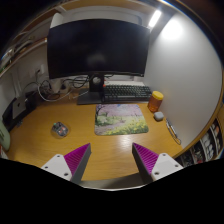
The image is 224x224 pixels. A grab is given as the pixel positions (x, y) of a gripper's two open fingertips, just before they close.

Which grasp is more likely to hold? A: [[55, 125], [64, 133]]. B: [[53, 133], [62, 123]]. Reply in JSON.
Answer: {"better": "B", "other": "finger_hits_object"}

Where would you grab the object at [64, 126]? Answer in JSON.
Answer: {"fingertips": [[54, 134], [64, 124]]}

